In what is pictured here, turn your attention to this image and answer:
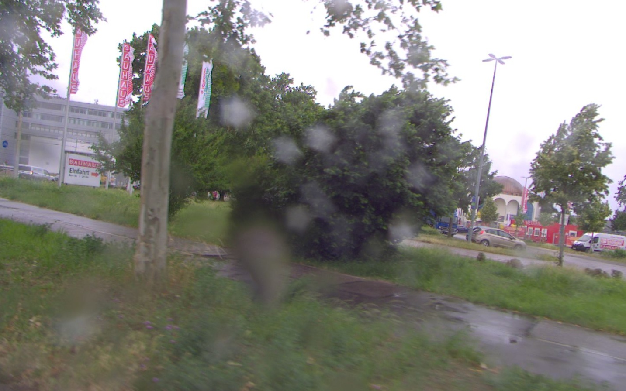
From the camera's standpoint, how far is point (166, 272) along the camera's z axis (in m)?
5.21

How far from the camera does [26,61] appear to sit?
43.6ft

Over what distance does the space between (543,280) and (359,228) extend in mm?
5345

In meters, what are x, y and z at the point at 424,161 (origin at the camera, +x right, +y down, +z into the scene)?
(3.01, -0.89, 11.47)

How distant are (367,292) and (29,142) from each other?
1129cm

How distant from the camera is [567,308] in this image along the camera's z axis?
8.03 metres

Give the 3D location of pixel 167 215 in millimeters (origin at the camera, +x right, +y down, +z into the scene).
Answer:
(-1717, 241, 5266)

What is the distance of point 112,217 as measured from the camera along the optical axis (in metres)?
17.6

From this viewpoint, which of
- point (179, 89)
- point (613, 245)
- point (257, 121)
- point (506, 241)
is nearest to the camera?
point (179, 89)

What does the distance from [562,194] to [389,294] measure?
10.0 metres

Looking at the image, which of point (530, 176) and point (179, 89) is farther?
point (530, 176)

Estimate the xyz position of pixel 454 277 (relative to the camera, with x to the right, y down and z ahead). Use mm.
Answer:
(3827, 2118, 11224)

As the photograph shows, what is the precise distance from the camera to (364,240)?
12513mm

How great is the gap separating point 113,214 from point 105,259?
12.3m

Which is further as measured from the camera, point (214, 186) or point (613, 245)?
point (613, 245)

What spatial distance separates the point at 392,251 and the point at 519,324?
17.9ft

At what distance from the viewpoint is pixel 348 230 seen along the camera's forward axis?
1094 cm

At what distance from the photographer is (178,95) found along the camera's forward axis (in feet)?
17.3

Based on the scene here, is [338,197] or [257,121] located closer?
[338,197]

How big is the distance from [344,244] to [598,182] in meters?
10.0

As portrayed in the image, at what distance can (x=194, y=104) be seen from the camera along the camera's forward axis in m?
18.3

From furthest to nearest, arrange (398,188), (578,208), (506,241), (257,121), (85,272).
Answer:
(506,241)
(257,121)
(578,208)
(398,188)
(85,272)

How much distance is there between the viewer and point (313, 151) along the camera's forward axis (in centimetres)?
1189
